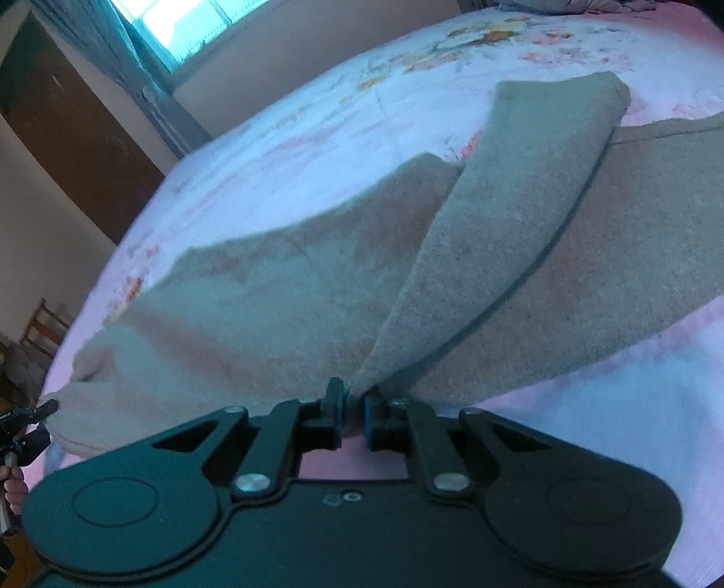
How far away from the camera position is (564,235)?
5.21 inches

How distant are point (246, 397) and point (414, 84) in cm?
48.5

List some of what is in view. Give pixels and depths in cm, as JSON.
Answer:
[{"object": "beige fleece pants", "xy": [281, 299], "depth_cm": 21.1}, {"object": "floral bedsheet", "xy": [317, 131], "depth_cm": 48.6}]

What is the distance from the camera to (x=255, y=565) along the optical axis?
0.037 meters

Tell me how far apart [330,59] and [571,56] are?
1.408 metres

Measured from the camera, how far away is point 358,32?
1.220m

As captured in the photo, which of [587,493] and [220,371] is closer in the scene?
[587,493]

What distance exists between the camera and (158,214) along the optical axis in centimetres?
84.6

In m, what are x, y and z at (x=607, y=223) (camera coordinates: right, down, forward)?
(0.120, -0.040, 0.125)

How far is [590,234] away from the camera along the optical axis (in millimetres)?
127

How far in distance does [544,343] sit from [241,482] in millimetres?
116

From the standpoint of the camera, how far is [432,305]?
132 mm

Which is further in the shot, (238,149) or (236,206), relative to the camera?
(238,149)

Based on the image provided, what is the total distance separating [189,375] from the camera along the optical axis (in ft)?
0.706

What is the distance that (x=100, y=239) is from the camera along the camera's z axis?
2060mm

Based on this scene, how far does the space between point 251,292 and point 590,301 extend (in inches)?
8.30

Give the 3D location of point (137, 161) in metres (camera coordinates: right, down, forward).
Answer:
(-1.381, -0.916, 1.646)

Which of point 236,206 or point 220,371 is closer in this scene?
point 220,371
